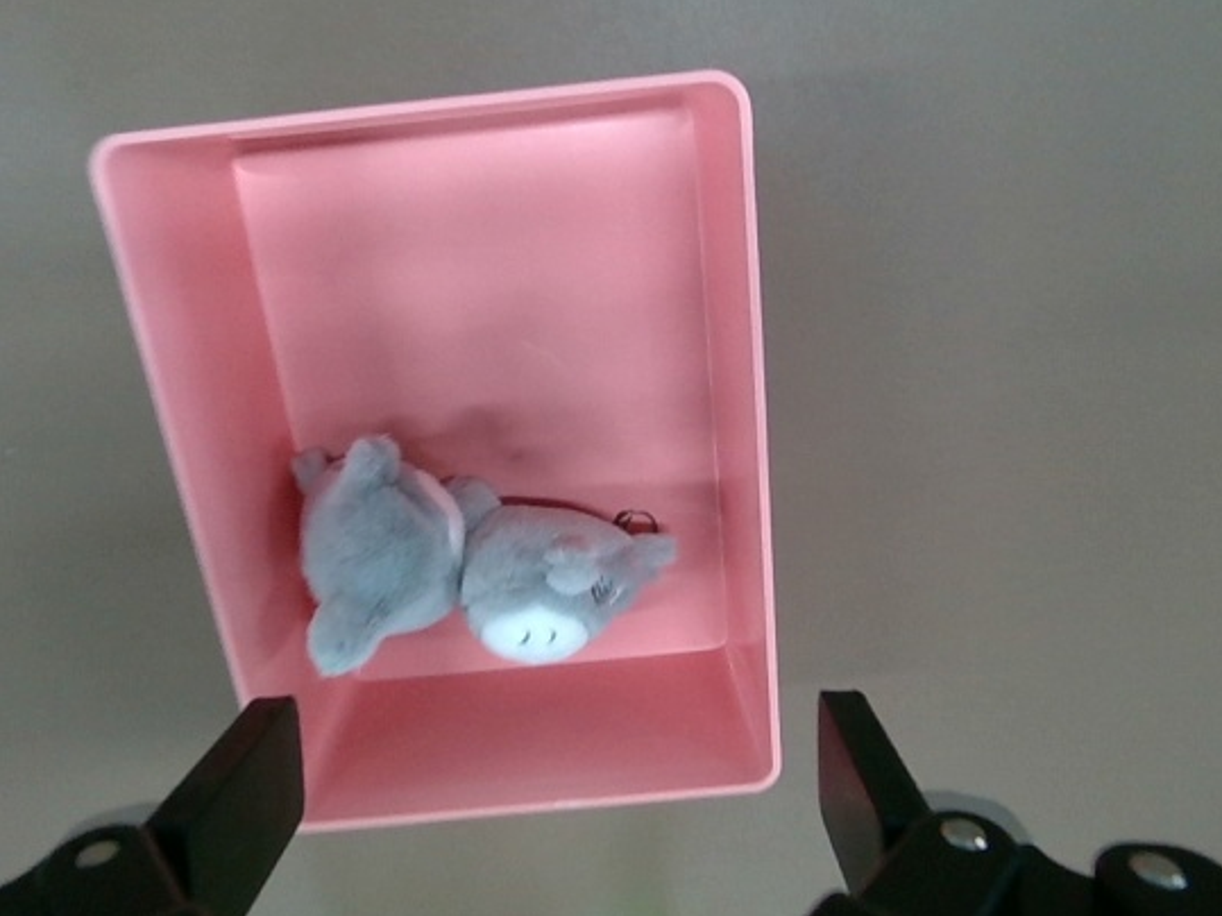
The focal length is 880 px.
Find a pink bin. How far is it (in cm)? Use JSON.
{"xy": [477, 250], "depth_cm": 42.5}
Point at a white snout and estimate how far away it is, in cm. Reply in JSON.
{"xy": [536, 633], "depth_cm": 40.7}
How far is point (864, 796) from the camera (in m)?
0.12
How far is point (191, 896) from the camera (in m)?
0.11
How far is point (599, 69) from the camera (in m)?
0.40
